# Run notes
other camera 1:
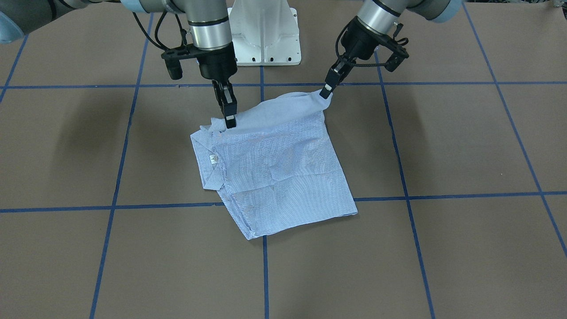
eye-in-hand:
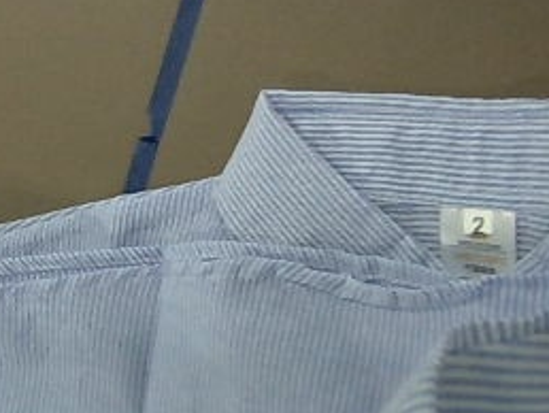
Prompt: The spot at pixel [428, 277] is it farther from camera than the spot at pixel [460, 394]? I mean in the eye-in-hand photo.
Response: yes

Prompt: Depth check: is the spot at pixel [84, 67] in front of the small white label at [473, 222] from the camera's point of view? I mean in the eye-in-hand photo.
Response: no

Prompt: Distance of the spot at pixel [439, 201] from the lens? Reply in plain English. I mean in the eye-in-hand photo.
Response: The photo places the spot at pixel [439, 201] at a depth of 329 mm.

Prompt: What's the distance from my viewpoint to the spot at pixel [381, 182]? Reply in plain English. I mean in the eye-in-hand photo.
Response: Judging by eye, the spot at pixel [381, 182] is 334 mm from the camera.

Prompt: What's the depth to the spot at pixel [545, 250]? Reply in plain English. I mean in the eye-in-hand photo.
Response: In camera coordinates, the spot at pixel [545, 250] has a depth of 324 mm.

